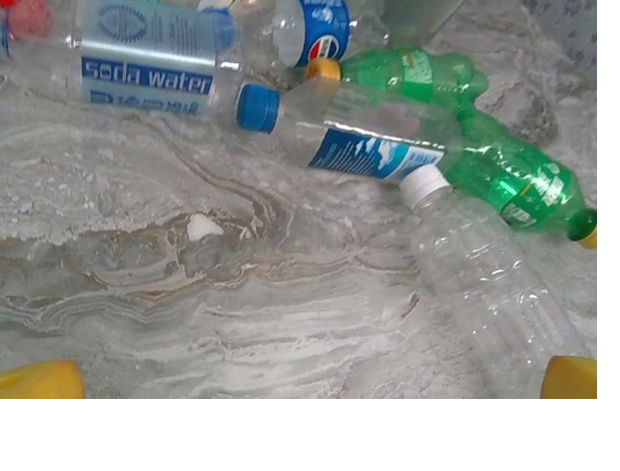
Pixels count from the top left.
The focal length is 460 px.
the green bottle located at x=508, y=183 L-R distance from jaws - right 15 centimeters
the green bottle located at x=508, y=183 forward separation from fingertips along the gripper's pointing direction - 26 centimeters
